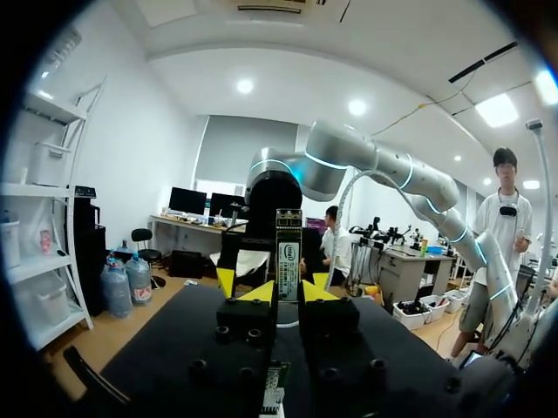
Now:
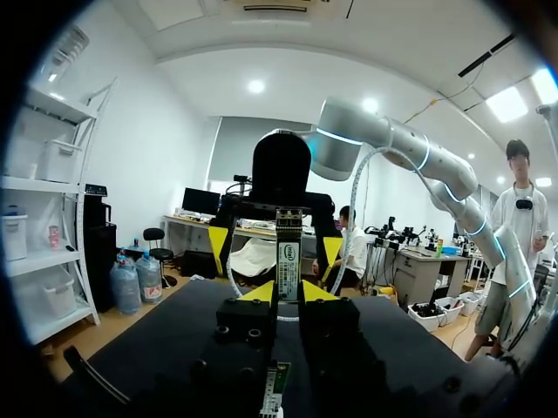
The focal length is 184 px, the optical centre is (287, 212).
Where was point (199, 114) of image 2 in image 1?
[187, 113]
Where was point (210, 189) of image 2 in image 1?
[197, 188]
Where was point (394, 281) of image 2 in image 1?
[379, 280]
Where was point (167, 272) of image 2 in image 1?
[156, 272]
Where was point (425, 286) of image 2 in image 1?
[409, 284]
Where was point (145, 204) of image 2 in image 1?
[132, 204]
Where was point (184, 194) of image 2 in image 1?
[171, 194]
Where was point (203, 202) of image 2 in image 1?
[190, 202]
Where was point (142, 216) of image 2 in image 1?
[129, 216]
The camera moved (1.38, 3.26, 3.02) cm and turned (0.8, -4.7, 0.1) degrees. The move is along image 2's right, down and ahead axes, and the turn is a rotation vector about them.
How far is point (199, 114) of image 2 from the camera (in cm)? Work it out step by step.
In image 1: (187, 113)
Lens distortion: too large to triangulate
Depth by eye ≈ 260.8 cm
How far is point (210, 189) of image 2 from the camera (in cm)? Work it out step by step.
In image 1: (197, 188)
Lens distortion: too large to triangulate
Depth by eye ≈ 307.1 cm
